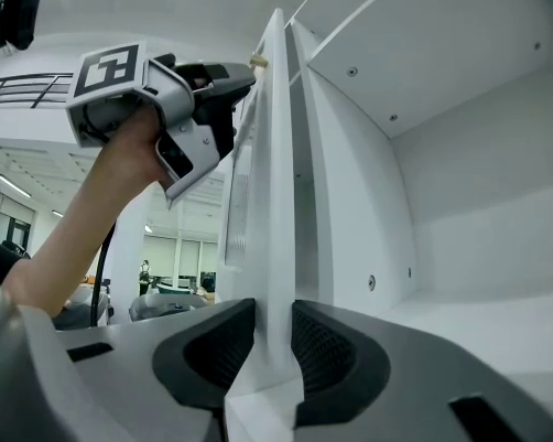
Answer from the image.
what depth is the point at (167, 278) at
Report lengths in cm. Just the number. 445.9
Do you think the point at (313, 76) or the point at (339, 246) is closer to the camera? point at (339, 246)
Of the point at (311, 181) and the point at (151, 241), which has the smaller depth? point at (311, 181)
camera to the point at (364, 295) distance pls
Report lengths in cm. Just the number. 13.5
How far is the point at (339, 246) from the point at (326, 159) (cm)? Just the number. 7.8
Tell me the distance between the point at (313, 76) and the point at (311, 181). Report lengths in cm. Just the number. 32.3
Quick one: depth of the point at (326, 159) (cm)? Just the number. 14.4
Estimate the distance that separates the point at (151, 241) and the point at (364, 295). Report lengths in cm. Just the number. 571.1
